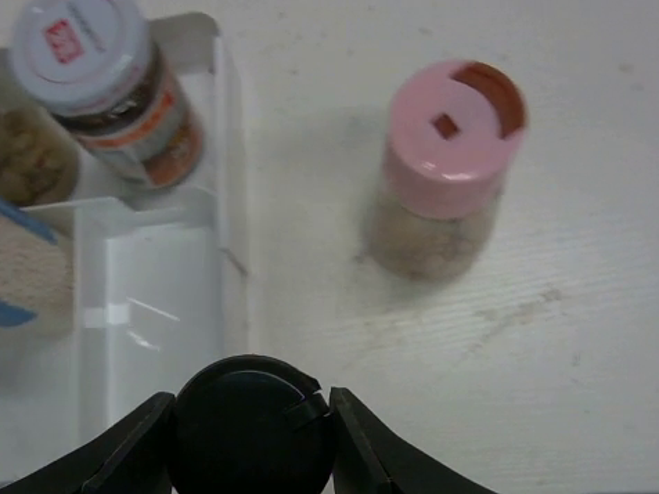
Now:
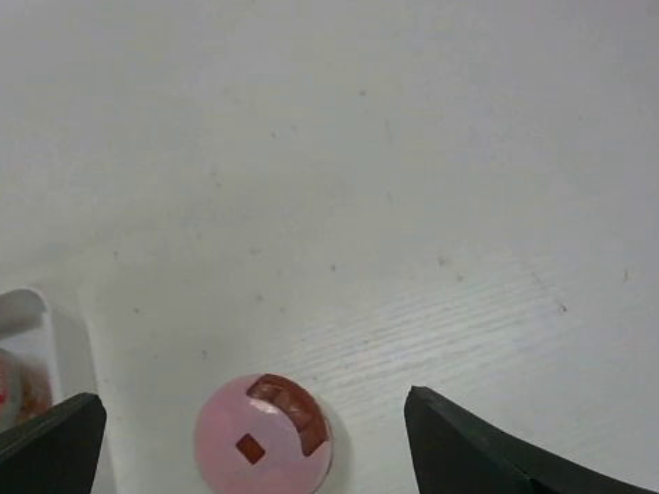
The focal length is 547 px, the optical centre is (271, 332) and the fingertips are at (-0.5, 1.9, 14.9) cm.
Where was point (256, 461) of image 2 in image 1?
[449, 137]
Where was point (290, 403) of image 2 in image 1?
[493, 91]
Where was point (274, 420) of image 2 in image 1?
[476, 101]
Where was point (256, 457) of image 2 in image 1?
[450, 134]
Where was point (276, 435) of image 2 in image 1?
[475, 114]
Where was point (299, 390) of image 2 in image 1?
[505, 81]
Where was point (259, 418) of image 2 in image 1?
[460, 98]
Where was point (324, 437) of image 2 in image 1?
[519, 124]
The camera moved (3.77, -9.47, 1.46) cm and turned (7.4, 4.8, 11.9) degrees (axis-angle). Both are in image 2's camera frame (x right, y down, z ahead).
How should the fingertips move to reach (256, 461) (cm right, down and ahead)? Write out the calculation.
In image 1: (449, 137)
Lens distortion: small
Corrected for the turn = (449, 137) rotated by (-7.4, -4.8, -11.9) degrees = (360, 191)
Parallax in y = 191 - 461 = -270 px
Pixels from centre = 191 - 332 = -141 px
Depth = (focal length · move down - pixels from centre · move ahead) / parallax = (547 · (-9.47) - (-141) · 1.46) / (-270) = (-5180.09 - (-205.86)) / (-270) = -4974.23 / (-270) = 18.4 cm
Right of the camera = (x - centre x) · depth / focal length = (256 - 271) · 18.4 / 547 = -0.5 cm
Down from the camera = (y - centre y) · depth / focal length = (461 - 332) · 18.4 / 547 = 4.3 cm
Offset = (right, down, depth) - fingertips = (-0.5, 4.3, 18.4) - (-0.5, 1.9, 14.9) = (0.0, 2.4, 3.5) cm
Would closing now pinch that exact spot? no
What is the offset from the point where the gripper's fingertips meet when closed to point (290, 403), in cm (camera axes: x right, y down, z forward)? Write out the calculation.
In image 1: (493, 91)
Lens distortion: small
Corrected for the turn = (493, 91) rotated by (-7.4, -4.8, -11.9) degrees = (389, 143)
Parallax in y = 143 - 403 = -260 px
Pixels from centre = 143 - 332 = -189 px
Depth = (focal length · move down - pixels from centre · move ahead) / parallax = (547 · (-9.47) - (-189) · 1.46) / (-260) = (-5180.09 - (-275.94)) / (-260) = -4904.15 / (-260) = 18.9 cm
Right of the camera = (x - centre x) · depth / focal length = (290 - 271) · 18.9 / 547 = 0.7 cm
Down from the camera = (y - centre y) · depth / focal length = (403 - 332) · 18.9 / 547 = 2.5 cm
Offset = (right, down, depth) - fingertips = (0.7, 2.5, 18.9) - (-0.5, 1.9, 14.9) = (1.2, 0.6, 4.0) cm
Would closing now pinch that exact spot? no
